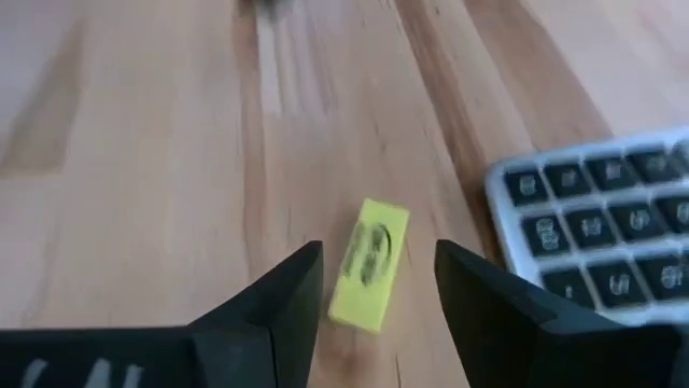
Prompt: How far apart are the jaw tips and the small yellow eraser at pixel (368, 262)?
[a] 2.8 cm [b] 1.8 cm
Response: a

